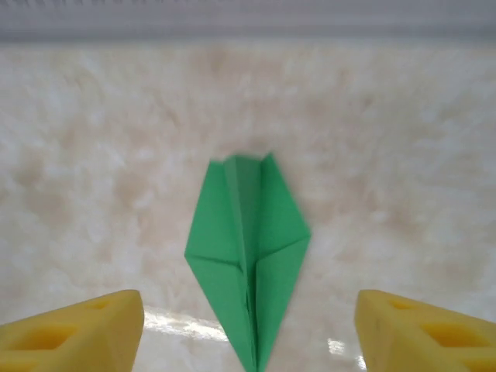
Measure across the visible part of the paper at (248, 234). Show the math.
Real size ≈ 17.1 cm
Edge pixels: (222, 325), (272, 156)
Apparent size = √((272 − 222)² + (325 − 156)²) = 176 px
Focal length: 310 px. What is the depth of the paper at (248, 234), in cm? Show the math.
Distance = focal length × real size / apparent size = 310 × 17.1 / 176 = 30.1 cm
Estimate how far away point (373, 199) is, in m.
0.299
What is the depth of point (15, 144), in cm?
36.7
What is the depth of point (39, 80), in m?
0.403
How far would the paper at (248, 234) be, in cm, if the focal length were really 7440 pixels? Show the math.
Distance = focal length × real size / apparent size = 7440 × 17.1 / 176 = 722.9 cm
